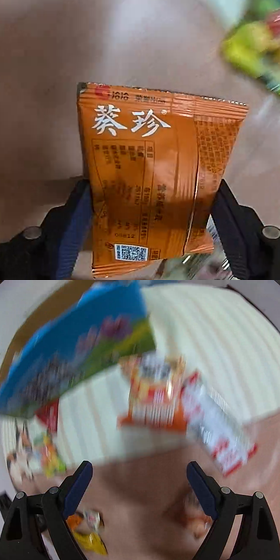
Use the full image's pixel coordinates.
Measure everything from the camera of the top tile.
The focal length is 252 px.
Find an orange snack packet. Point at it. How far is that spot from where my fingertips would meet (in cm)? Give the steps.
Where the fingertips would meet: pixel (147, 178), depth ≈ 13.1 cm
Orange snack packet: pixel (156, 167), depth ≈ 10.0 cm
Ahead = object depth - fingertip depth = 10.0 - 13.1 = -3.1 cm
Right of the fingertips ≈ 0.4 cm
Down from the fingertips ≈ -1.3 cm
Distance = sqrt(ahead^2 + right^2 + down^2) = sqrt((-3.1)^2 + 0.4^2 + (-1.3)^2) = 3.4 cm
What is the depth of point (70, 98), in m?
0.123
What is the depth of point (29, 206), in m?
0.128
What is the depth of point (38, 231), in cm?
7.1
